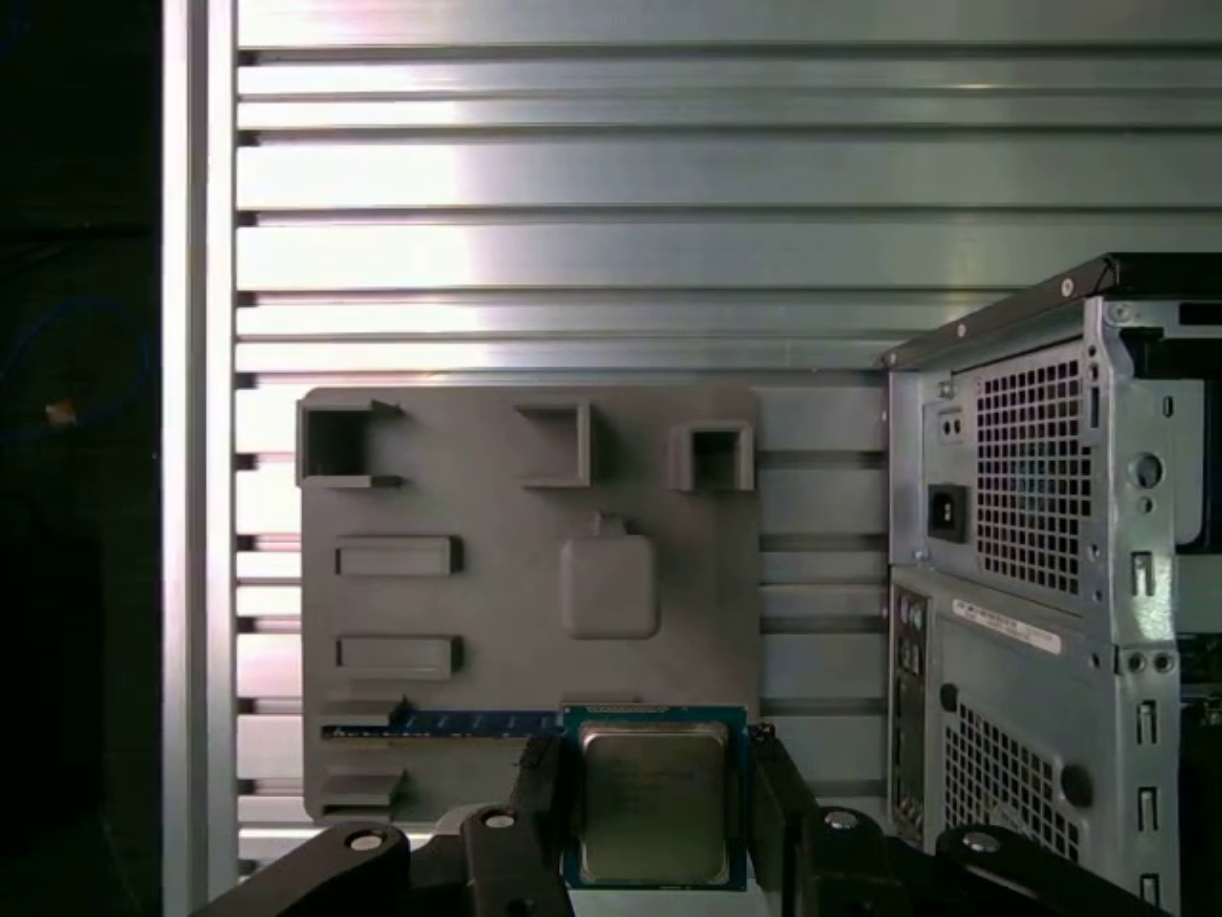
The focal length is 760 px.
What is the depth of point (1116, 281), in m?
0.192
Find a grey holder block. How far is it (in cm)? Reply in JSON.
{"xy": [715, 449], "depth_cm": 34.6}
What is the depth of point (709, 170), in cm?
36.8
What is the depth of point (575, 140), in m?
0.369
